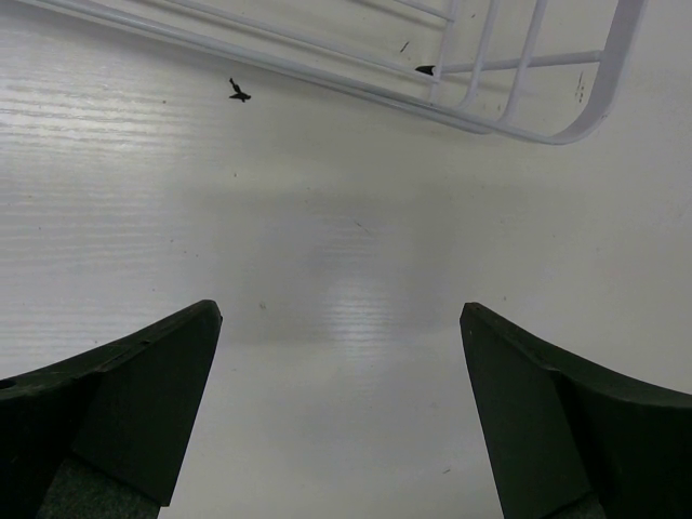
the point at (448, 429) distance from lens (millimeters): 302
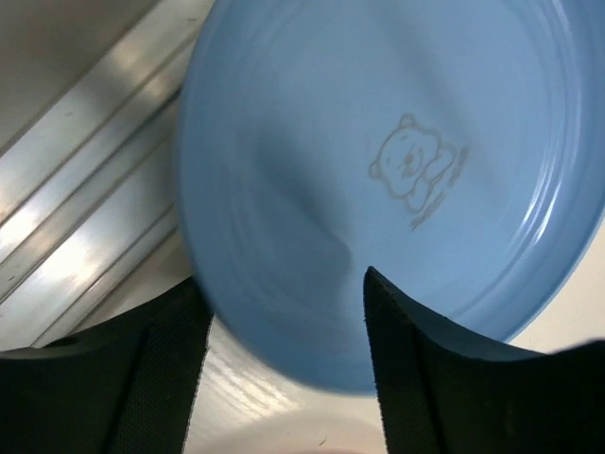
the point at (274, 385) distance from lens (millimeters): 178
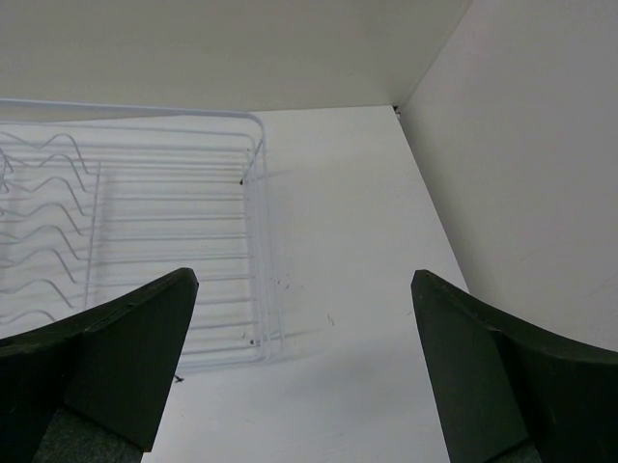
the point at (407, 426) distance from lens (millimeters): 485
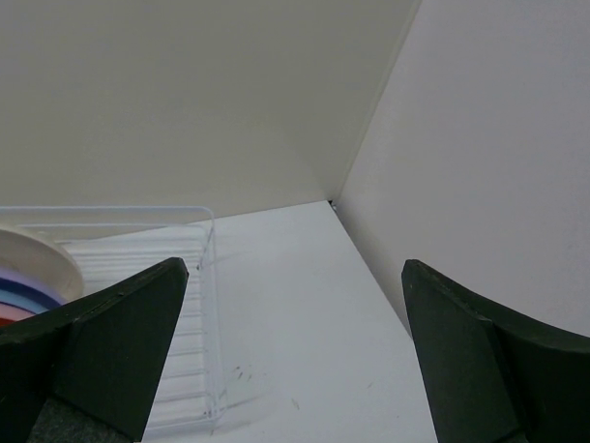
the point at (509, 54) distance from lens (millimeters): 445
